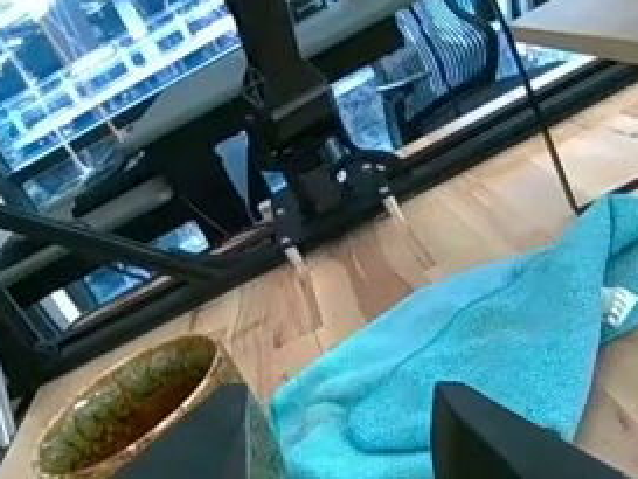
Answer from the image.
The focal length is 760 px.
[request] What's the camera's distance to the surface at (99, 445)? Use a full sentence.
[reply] From where the picture was taken, the surface at (99, 445) is about 0.376 m away.
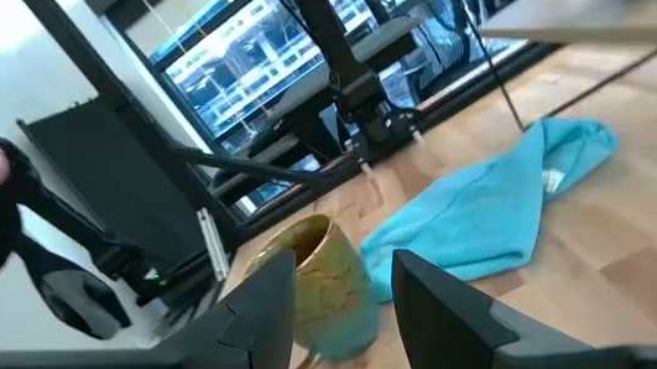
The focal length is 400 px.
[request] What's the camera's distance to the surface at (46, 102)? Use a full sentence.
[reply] From where the picture was taken, the surface at (46, 102) is about 3.157 m away.
